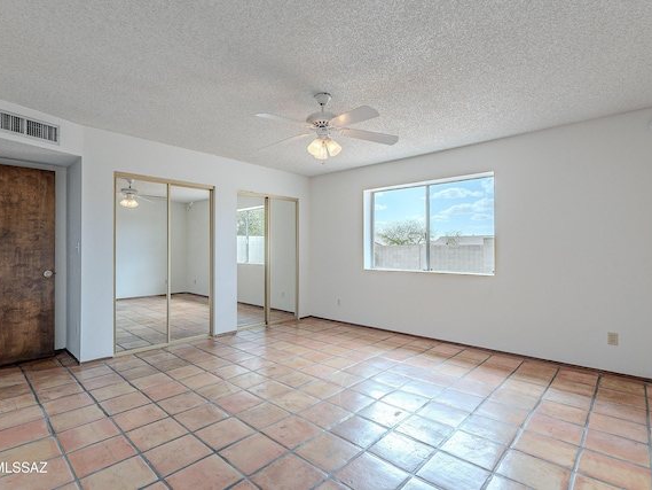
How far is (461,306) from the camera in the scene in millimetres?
4483

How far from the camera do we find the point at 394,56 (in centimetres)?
235

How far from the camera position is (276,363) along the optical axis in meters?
3.75

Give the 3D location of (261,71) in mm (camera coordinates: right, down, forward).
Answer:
(-486, -1300, 2517)

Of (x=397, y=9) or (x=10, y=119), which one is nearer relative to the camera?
(x=397, y=9)

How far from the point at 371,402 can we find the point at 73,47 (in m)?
3.39

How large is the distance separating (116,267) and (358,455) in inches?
134

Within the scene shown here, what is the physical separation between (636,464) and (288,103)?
3.56 meters

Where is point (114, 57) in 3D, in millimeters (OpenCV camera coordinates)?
(-1484, -1305, 2304)

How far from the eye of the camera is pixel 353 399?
9.42 ft

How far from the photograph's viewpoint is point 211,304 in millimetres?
4797

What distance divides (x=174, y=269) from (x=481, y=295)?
408cm

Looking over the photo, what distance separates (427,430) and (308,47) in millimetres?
2755

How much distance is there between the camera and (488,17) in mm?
1978

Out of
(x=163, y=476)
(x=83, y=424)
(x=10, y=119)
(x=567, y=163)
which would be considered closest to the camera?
(x=163, y=476)

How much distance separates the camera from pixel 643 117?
3350 millimetres

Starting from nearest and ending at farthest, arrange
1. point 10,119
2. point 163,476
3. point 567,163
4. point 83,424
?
point 163,476, point 83,424, point 10,119, point 567,163

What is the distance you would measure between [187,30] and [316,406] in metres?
2.83

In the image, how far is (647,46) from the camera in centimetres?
230

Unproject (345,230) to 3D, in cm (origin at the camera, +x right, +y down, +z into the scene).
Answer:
(32, -25, 577)

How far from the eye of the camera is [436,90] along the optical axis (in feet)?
9.38

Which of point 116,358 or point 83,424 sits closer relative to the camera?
point 83,424

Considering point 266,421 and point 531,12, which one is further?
point 266,421
